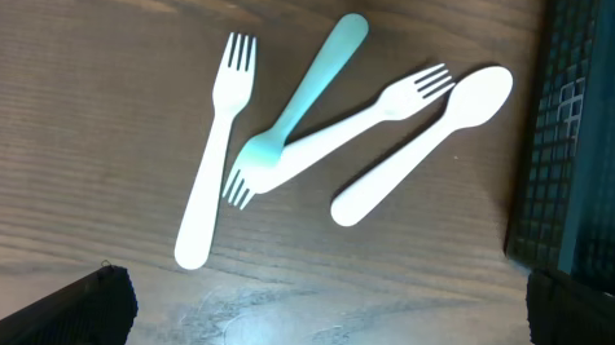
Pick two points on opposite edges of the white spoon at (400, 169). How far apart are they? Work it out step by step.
True size ≈ 16.2 cm
Edge pixels: (341, 225), (506, 70)
Size in pixels = sqrt((506 - 341)^2 + (225 - 70)^2) = 226 px
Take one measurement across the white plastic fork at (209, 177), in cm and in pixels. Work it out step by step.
True size ≈ 16.5 cm
Edge pixels: (187, 269), (245, 37)
Size in pixels = sqrt((245 - 187)^2 + (269 - 37)^2) = 239 px
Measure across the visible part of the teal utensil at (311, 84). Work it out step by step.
True size ≈ 16.0 cm
Edge pixels: (228, 198), (361, 17)
Size in pixels = sqrt((361 - 228)^2 + (198 - 17)^2) = 225 px
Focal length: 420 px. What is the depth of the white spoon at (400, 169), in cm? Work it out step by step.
Distance = focal length * true size / size in pixels = 420 * 16.2 / 226 = 30.1 cm
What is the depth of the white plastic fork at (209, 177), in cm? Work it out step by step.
Distance = focal length * true size / size in pixels = 420 * 16.5 / 239 = 29.0 cm
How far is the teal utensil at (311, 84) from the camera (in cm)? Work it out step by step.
Distance = focal length * true size / size in pixels = 420 * 16.0 / 225 = 29.9 cm
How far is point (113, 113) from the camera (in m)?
0.290
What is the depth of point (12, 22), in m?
0.292
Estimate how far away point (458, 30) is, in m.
0.312
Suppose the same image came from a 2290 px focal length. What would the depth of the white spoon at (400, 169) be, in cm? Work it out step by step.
Distance = focal length * true size / size in pixels = 2290 * 16.2 / 226 = 164.2 cm
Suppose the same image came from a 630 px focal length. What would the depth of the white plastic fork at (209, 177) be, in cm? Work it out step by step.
Distance = focal length * true size / size in pixels = 630 * 16.5 / 239 = 43.5 cm
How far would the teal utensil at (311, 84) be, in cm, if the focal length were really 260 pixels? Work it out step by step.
Distance = focal length * true size / size in pixels = 260 * 16.0 / 225 = 18.5 cm
